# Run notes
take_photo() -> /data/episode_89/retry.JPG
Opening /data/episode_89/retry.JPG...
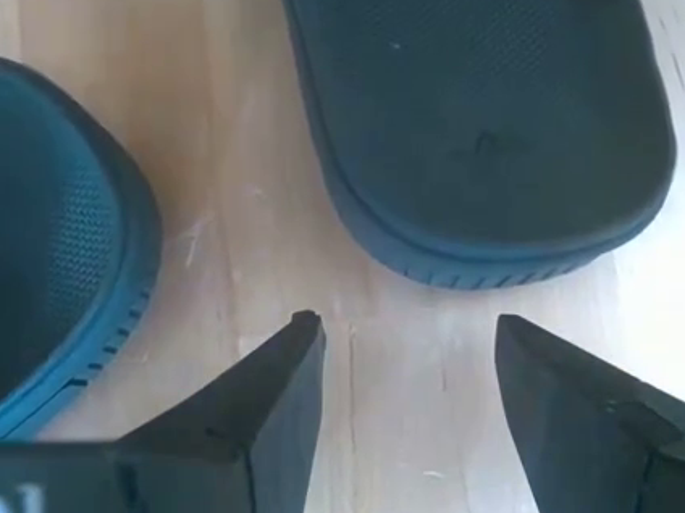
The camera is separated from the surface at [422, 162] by 10.9 centimeters.
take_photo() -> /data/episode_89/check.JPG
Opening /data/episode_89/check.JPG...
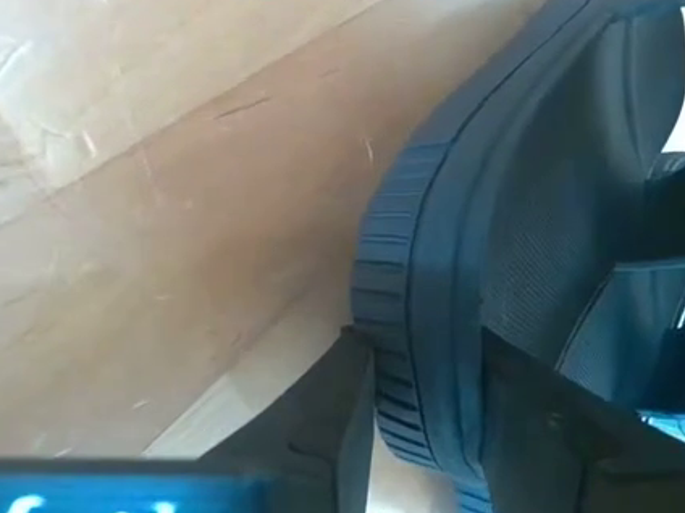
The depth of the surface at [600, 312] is 20.9 centimeters.
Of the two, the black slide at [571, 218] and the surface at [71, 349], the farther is the black slide at [571, 218].
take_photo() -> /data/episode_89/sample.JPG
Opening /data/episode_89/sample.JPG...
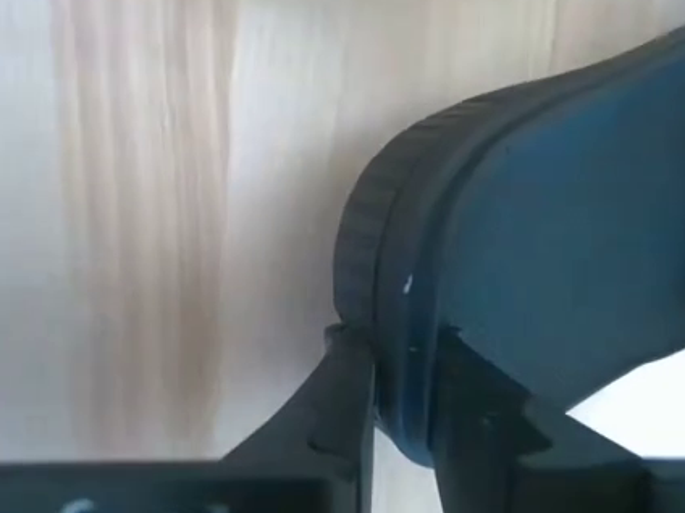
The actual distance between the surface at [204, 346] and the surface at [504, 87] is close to 10.1 centimeters.
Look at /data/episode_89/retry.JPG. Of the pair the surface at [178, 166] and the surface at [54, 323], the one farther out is the surface at [178, 166].
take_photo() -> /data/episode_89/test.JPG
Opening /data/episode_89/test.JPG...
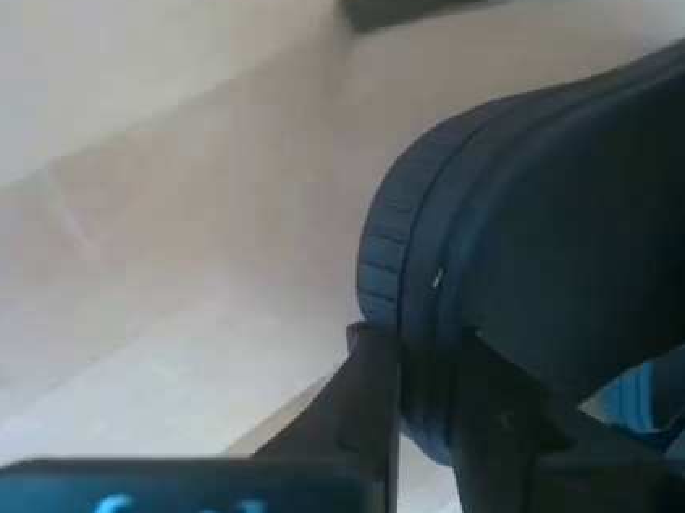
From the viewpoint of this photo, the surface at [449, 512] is 23.2 centimeters away.
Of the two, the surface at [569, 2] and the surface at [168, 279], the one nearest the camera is the surface at [168, 279].
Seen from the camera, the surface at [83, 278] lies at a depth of 13.0 centimeters.
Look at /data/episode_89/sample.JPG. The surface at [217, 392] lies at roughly 11.2 centimeters from the camera.
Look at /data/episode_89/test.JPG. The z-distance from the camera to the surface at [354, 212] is 16.5 centimeters.
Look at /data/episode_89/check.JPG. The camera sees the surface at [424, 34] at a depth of 14.8 centimeters.
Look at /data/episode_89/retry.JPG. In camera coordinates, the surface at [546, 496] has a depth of 8.4 centimeters.
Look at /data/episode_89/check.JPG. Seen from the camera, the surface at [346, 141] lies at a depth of 13.1 centimeters.
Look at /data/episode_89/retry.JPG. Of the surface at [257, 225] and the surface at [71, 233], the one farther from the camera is the surface at [257, 225].
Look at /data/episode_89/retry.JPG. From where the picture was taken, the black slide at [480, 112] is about 11.3 centimeters away.
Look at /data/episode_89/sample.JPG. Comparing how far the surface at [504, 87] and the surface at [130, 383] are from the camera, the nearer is the surface at [130, 383].
